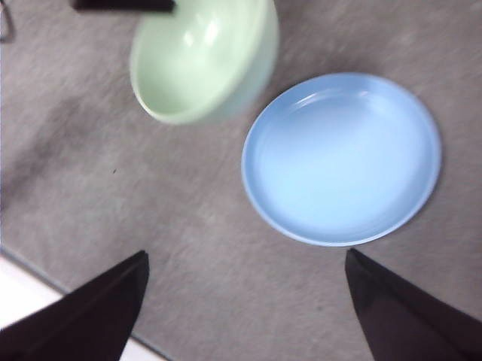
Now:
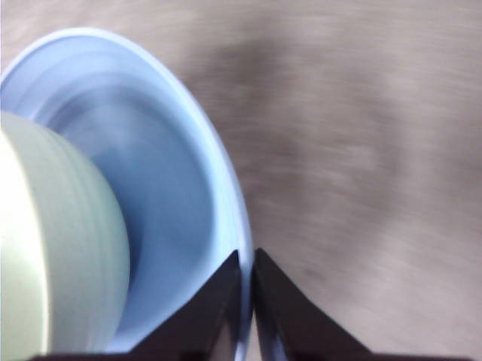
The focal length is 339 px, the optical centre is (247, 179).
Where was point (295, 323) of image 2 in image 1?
on the gripper
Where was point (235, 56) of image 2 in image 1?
[323, 56]
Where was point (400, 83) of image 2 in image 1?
[411, 91]
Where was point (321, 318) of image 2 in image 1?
on the gripper
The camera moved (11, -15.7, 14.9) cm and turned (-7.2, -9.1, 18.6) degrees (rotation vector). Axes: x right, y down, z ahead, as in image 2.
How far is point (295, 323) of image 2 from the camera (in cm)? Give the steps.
Match in image 1: it moves with the camera, so can't triangulate
Depth ≈ 7.5 cm
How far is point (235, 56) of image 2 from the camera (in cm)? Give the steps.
Match in image 1: (323, 56)
Lens distortion: small
With the camera's turn undone = (323, 56) rotated by (7.2, 9.1, -18.6) degrees = (332, -30)
Parallax in x = 332 - 235 = 97 px
Pixels from centre = 332 - 247 = 85 px
Depth = (focal length · move right - pixels from centre · move ahead) / parallax = (339 · 11 - 85 · 14.9) / 97 = (3729 - 1266.5) / 97 = 2462.5 / 97 = 25.4 cm
